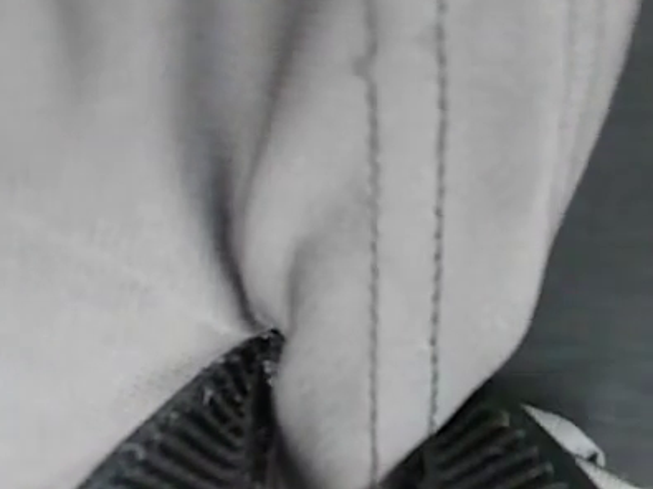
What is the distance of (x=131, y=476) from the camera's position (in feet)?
0.310

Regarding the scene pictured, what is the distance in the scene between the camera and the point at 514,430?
3.95 inches

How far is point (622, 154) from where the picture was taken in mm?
106

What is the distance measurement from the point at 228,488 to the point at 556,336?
6.2 centimetres

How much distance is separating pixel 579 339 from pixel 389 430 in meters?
0.041

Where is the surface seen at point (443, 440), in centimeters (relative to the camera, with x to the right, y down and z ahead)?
(1.6, 2.6, 10.1)

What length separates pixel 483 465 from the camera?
96mm

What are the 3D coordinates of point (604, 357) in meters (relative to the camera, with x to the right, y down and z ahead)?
(0.048, 0.020, 0.129)

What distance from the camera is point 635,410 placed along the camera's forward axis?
13.5 cm

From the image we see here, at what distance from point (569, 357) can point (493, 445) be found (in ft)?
0.122

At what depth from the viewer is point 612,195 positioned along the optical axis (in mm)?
111

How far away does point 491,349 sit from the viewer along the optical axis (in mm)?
101

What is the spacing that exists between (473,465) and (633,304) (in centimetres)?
4.5

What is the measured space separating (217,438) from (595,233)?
6.4cm

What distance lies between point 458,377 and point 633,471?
0.209 feet

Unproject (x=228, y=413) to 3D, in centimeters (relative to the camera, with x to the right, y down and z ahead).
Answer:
(-1.4, 2.4, 10.7)

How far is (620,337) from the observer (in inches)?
4.96

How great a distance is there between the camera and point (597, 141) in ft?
0.346
